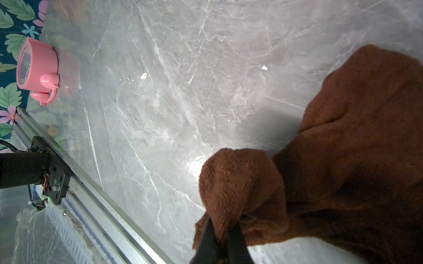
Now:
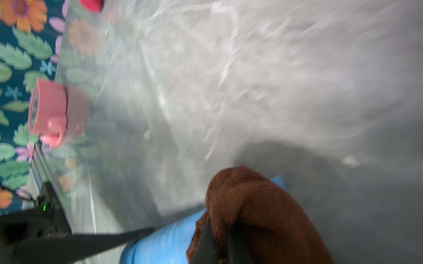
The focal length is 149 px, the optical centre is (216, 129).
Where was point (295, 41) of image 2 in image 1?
[242, 5]
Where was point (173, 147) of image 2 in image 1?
[165, 80]
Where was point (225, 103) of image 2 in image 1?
[201, 46]
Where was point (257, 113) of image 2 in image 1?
[220, 49]
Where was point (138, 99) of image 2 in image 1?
[136, 50]
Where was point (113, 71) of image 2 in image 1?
[111, 29]
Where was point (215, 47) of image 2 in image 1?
[196, 9]
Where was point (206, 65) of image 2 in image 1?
[189, 21]
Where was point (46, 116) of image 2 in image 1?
[37, 73]
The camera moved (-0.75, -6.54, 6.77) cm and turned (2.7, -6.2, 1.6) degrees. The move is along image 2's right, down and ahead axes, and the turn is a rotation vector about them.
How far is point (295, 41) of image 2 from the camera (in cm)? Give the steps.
In image 1: (242, 5)
Lens distortion: small, but non-square pixels can throw off triangulation
Depth by eye ≈ 9.1 cm
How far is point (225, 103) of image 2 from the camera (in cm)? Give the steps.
In image 1: (201, 46)
Lens distortion: small, but non-square pixels can throw off triangulation
Depth by eye ≈ 11.4 cm
